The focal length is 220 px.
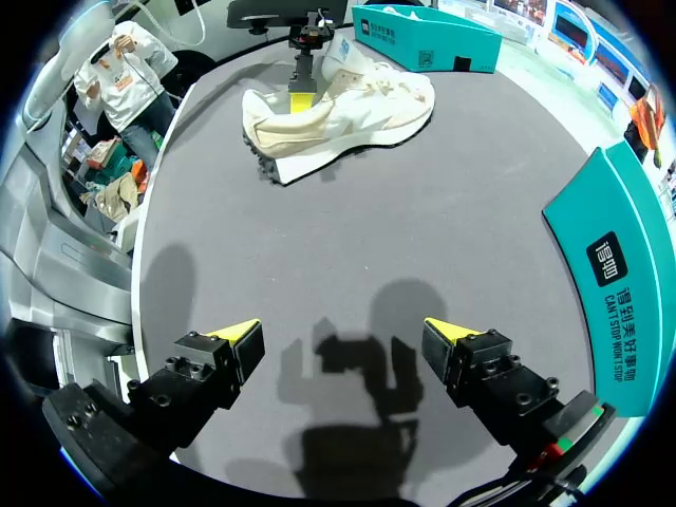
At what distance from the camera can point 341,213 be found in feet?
0.821

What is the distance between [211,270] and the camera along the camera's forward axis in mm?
243

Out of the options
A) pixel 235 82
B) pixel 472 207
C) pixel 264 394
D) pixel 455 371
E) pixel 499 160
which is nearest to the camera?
pixel 455 371

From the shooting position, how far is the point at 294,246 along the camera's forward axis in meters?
0.242

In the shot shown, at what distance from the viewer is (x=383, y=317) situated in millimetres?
201

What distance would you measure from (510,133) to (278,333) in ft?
1.536

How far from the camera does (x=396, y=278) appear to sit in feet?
0.702

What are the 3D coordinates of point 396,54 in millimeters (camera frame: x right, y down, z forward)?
(131, -457, 388)

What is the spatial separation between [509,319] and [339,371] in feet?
0.601

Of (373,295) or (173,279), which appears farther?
(173,279)

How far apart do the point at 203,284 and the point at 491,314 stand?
0.331 m

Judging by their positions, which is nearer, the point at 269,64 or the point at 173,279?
the point at 173,279

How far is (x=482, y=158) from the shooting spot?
0.261 metres

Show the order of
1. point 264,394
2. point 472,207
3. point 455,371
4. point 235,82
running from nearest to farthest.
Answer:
point 455,371 < point 264,394 < point 472,207 < point 235,82

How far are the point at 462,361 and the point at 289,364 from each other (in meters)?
0.174

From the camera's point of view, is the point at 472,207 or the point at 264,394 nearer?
the point at 264,394

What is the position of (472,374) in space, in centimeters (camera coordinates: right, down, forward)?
(4.5, 4.6, 5.9)

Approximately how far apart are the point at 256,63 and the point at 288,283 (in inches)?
29.58

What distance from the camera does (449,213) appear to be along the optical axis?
0.234 metres

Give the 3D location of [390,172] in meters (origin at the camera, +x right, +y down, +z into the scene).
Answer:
(0.059, -0.088, 0.266)

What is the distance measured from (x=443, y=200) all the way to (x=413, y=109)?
0.431 feet

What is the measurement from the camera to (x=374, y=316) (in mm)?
202

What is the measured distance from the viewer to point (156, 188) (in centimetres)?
33.7
